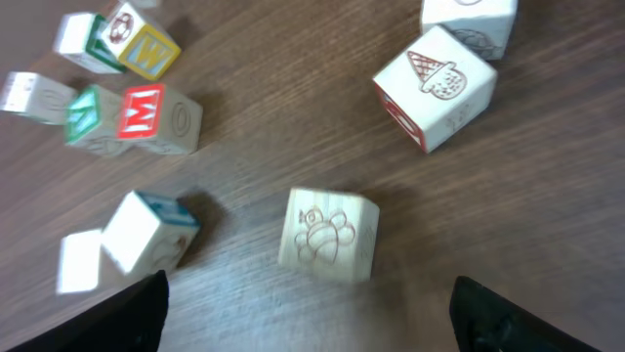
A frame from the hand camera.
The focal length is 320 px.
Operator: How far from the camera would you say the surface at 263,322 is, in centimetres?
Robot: Looks like 14.9cm.
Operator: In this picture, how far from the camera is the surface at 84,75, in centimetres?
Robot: I'd estimate 25.4cm.
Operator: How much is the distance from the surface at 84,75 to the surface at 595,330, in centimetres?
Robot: It comes to 34.2cm.
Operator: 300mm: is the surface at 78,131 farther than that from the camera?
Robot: No.
